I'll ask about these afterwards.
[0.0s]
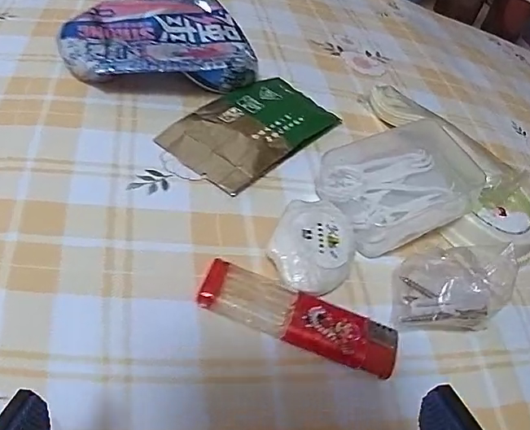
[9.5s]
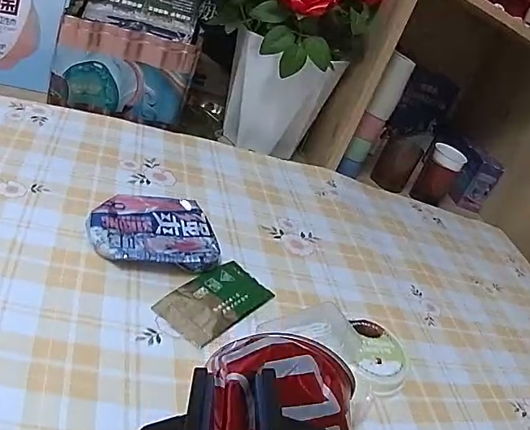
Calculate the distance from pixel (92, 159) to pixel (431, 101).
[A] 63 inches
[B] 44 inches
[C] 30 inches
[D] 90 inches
[C] 30 inches
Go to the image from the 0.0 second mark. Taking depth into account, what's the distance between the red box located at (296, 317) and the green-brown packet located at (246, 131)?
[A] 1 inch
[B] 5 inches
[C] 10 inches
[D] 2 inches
[B] 5 inches
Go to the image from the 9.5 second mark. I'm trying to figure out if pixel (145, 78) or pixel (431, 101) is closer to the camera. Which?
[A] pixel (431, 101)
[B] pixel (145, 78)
[B] pixel (145, 78)
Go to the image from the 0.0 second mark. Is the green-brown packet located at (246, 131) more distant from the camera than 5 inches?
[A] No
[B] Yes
[B] Yes
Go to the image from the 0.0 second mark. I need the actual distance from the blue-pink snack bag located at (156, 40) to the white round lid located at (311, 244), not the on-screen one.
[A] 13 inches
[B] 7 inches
[B] 7 inches
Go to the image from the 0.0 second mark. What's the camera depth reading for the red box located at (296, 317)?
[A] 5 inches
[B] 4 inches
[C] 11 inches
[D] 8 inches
[D] 8 inches
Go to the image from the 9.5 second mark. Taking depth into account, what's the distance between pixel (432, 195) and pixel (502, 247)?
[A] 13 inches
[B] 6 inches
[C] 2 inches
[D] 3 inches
[B] 6 inches
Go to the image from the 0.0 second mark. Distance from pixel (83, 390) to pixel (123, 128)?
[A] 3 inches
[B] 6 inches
[B] 6 inches
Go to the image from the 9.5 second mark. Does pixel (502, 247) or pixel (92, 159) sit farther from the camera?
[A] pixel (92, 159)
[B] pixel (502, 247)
[B] pixel (502, 247)
